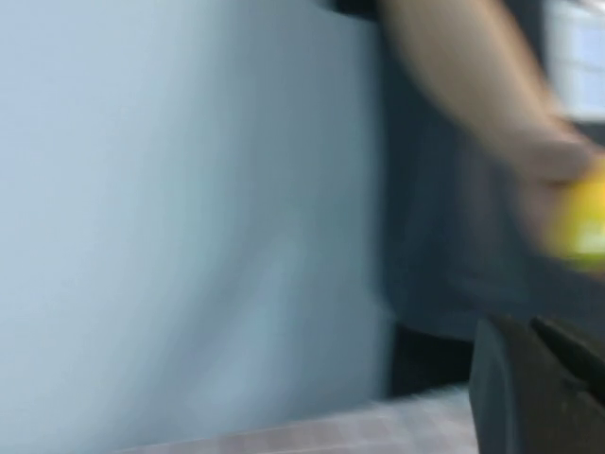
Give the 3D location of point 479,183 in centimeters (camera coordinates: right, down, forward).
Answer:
(19.4, -6.1, 62.0)

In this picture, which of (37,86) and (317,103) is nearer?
(37,86)

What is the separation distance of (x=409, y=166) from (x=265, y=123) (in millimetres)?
170

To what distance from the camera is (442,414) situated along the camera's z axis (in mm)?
609

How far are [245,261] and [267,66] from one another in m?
0.220

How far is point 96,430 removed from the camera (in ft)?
2.063

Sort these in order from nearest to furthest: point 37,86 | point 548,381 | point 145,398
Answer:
point 548,381 → point 37,86 → point 145,398

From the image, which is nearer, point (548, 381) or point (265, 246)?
point (548, 381)

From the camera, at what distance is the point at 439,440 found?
1.855 feet

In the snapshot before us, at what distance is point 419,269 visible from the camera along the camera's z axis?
0.672 meters

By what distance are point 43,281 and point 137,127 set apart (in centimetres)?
18.0

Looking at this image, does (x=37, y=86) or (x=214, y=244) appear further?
(x=214, y=244)

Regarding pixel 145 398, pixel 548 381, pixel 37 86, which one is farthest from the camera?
pixel 145 398

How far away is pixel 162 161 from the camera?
60.0 cm

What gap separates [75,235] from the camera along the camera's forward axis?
1.897ft

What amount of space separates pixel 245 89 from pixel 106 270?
0.242 metres

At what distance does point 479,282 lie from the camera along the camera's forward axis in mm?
648

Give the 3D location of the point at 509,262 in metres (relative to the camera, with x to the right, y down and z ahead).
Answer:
(0.233, 0.025, 0.643)

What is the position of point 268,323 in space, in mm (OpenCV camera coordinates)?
(-37, 103, 699)

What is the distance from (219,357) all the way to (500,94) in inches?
16.64

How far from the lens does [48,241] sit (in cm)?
56.8

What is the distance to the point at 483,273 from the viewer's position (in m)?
0.645

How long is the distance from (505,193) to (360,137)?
0.180 meters
